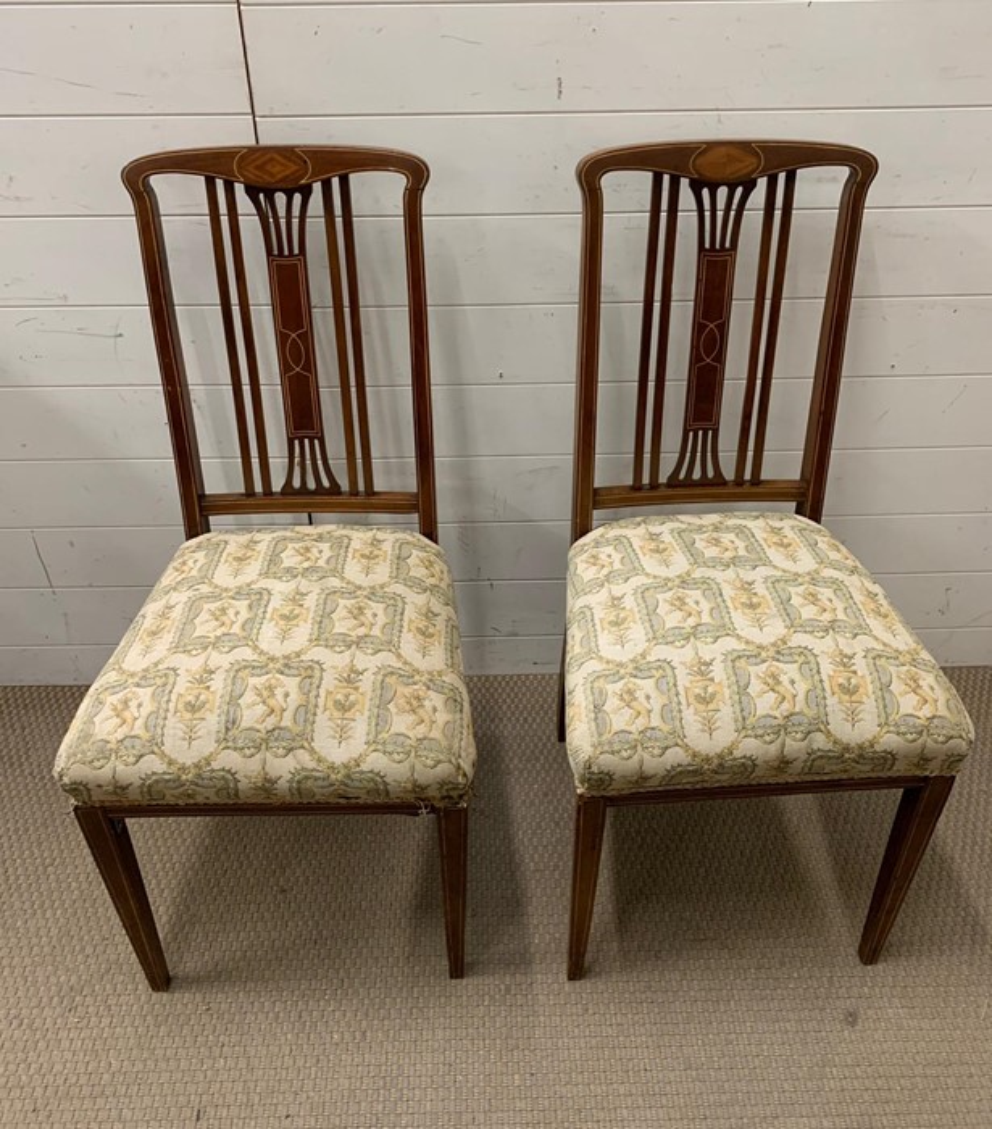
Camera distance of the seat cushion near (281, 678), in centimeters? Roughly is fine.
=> Approx. 156 centimeters
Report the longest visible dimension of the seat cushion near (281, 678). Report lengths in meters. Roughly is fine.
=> Approx. 0.45 meters
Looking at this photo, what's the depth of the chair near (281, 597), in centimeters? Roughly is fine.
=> Approx. 166 centimeters
